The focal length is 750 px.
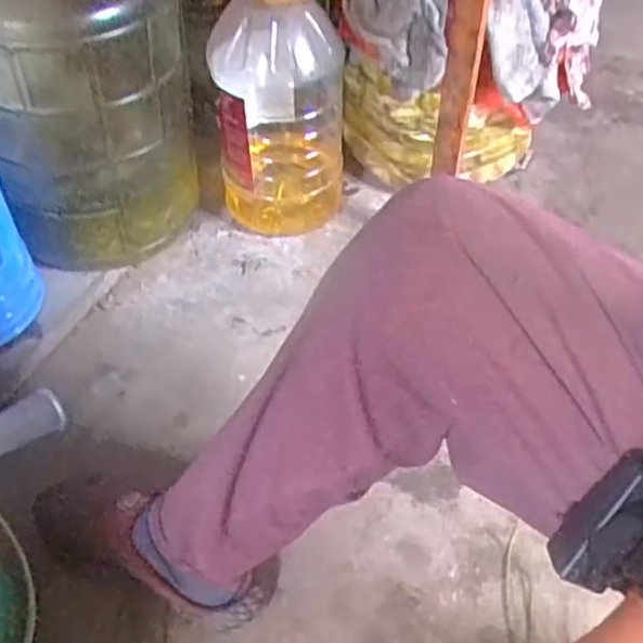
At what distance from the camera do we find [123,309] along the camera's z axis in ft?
3.265

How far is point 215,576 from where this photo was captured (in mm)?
652

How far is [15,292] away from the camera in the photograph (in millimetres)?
901

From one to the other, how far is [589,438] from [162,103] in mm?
688

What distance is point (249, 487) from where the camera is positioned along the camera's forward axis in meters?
0.593

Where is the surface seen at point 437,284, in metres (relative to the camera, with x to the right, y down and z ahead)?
(0.066, -0.021, 0.423)

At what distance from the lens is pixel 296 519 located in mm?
623

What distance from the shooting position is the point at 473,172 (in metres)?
1.054

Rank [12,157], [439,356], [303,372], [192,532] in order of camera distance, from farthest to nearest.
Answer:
1. [12,157]
2. [192,532]
3. [303,372]
4. [439,356]

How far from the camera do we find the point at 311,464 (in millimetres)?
550

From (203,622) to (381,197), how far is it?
658 mm

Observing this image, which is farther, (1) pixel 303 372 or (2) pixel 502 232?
(1) pixel 303 372

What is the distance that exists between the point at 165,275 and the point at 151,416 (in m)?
0.249

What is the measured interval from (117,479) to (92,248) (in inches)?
12.34

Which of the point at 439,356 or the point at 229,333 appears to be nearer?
the point at 439,356

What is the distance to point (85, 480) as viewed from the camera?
30.66 inches

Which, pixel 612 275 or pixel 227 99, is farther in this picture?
pixel 227 99

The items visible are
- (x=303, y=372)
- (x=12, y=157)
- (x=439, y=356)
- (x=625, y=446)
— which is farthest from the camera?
(x=12, y=157)

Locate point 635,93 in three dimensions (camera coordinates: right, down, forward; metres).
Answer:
(0.528, -0.382, 1.255)

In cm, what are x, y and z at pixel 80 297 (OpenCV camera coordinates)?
(-31.4, -3.1, 99.1)

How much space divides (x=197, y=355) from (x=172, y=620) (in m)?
0.332

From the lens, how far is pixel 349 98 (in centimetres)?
113.4

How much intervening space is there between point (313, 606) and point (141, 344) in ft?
1.329
